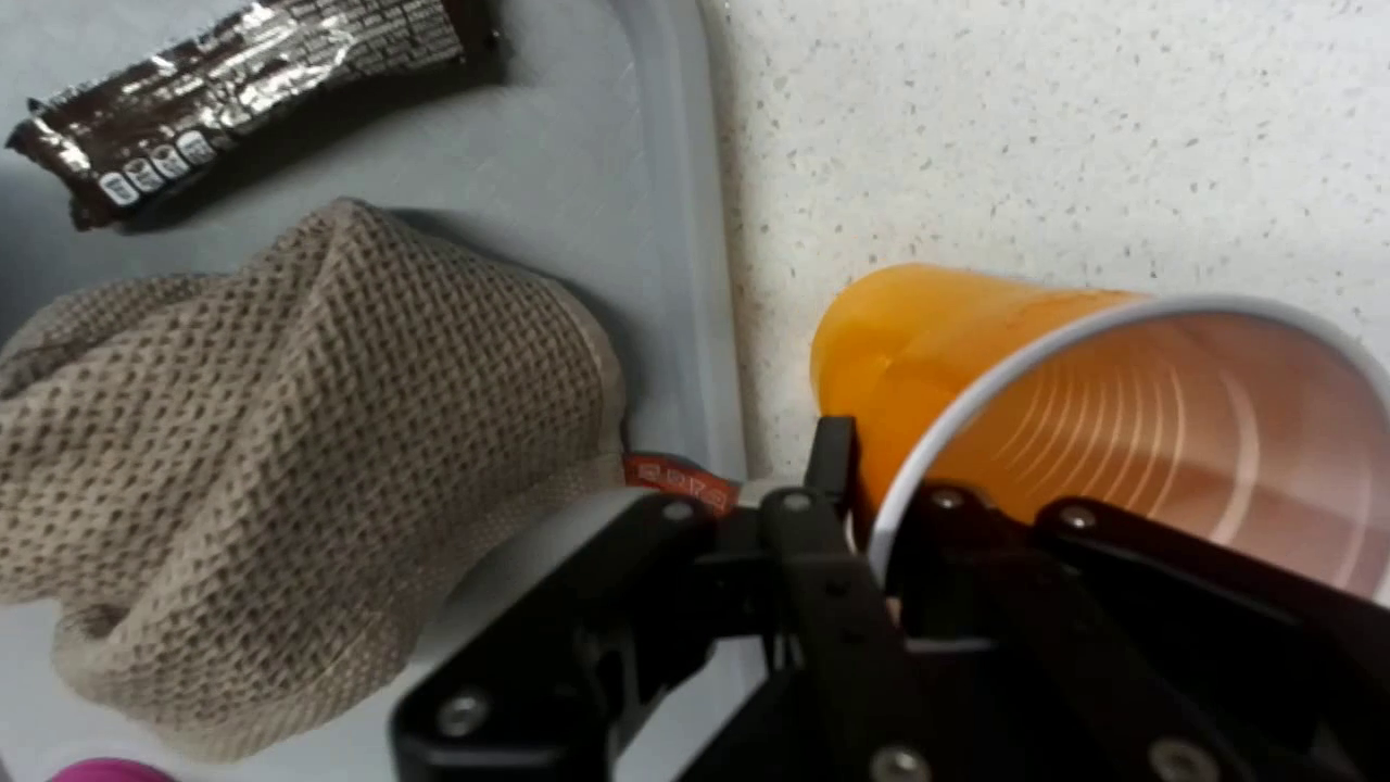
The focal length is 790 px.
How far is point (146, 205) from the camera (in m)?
0.207
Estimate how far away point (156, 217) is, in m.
0.226
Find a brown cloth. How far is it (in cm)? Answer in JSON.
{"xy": [326, 467], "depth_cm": 17.4}
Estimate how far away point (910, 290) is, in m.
0.205
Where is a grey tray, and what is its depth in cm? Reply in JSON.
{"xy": [576, 162], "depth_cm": 22.5}
